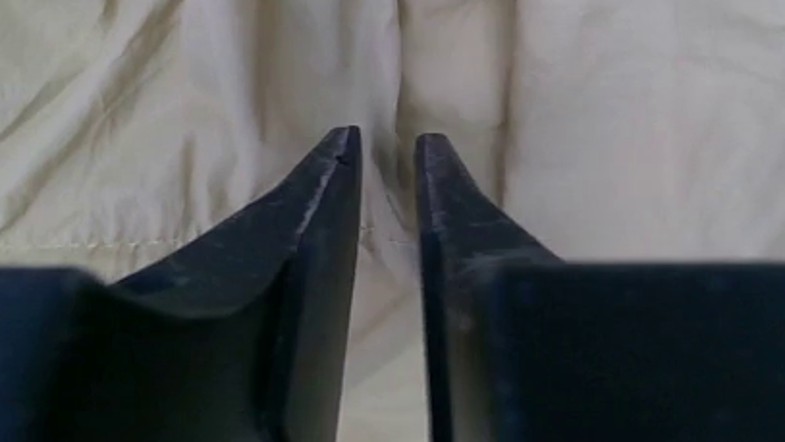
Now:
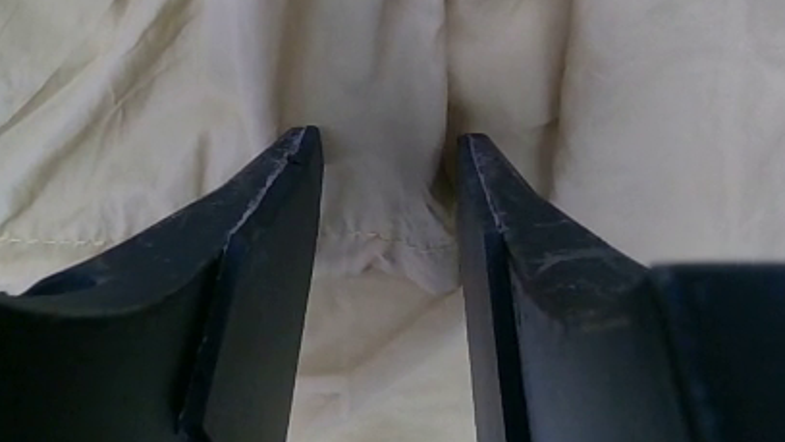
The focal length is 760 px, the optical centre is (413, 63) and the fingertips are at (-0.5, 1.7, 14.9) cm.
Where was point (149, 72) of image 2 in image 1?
[136, 79]
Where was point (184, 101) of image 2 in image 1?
[169, 106]
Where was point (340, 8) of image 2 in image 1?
[303, 12]
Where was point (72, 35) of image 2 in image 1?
[62, 48]
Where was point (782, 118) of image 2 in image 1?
[708, 111]
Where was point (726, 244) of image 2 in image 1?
[664, 232]
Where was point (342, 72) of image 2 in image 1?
[311, 74]
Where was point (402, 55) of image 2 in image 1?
[363, 58]
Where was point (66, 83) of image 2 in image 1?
[57, 94]
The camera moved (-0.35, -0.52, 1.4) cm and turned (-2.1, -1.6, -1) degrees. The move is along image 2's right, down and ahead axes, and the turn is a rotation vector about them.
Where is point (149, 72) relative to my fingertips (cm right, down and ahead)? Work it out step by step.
In image 1: (136, 79)
Lens distortion: small
Without the rotation = (136, 79) rotated by (2.1, 1.6, 1) degrees = (160, 47)
Shift in y = 47 - 72 = -25 px
Pixels from centre = 47 - 63 = -16 px
Depth = (focal length × move down - pixels from centre × move ahead) / shift = (760 × (-0.52) - (-16) × 1.4) / (-25) = (-395.2 - (-22.4)) / (-25) = -372.8 / (-25) = 14.9 cm
Right of the camera = (x - centre x) × depth / focal length = (149 - 413) × 14.9 / 760 = -5.2 cm
Down from the camera = (y - centre y) × depth / focal length = (72 - 63) × 14.9 / 760 = 0.2 cm
From the fingertips = (right, down, depth) - fingertips = (-5.2, 0.2, 14.9) - (-0.5, 1.7, 14.9) = (-4.7, -1.5, 0.0) cm
Is that point where the fingertips would close? maybe
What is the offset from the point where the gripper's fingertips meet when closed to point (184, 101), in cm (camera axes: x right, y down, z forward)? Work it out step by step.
In image 1: (169, 106)
Lens distortion: small
Without the rotation = (169, 106) rotated by (2.1, 1.6, 1) degrees = (192, 74)
Shift in y = 74 - 101 = -27 px
Pixels from centre = 74 - 63 = 11 px
Depth = (focal length × move down - pixels from centre × move ahead) / shift = (760 × (-0.52) - 11 × 1.4) / (-27) = (-395.2 - 15.4) / (-27) = -410.6 / (-27) = 15.2 cm
Right of the camera = (x - centre x) × depth / focal length = (184 - 413) × 15.2 / 760 = -4.6 cm
Down from the camera = (y - centre y) × depth / focal length = (101 - 63) × 15.2 / 760 = 0.8 cm
From the fingertips = (right, down, depth) - fingertips = (-4.6, 0.8, 15.2) - (-0.5, 1.7, 14.9) = (-4.1, -0.9, 0.3) cm
Is that point where the fingertips would close? maybe
